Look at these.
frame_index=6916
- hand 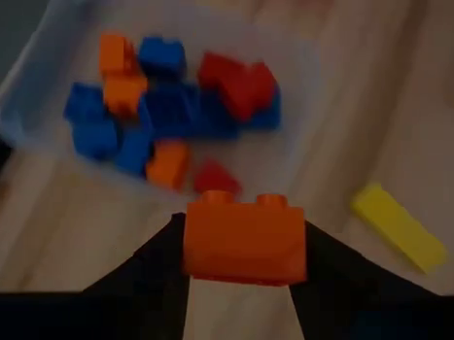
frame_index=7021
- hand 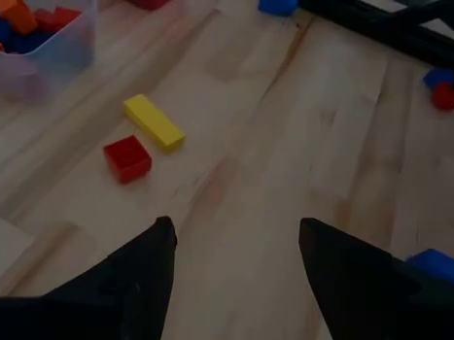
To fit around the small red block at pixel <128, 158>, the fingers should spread 3.5 centimetres.
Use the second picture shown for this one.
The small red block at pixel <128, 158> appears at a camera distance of 27.9 centimetres.
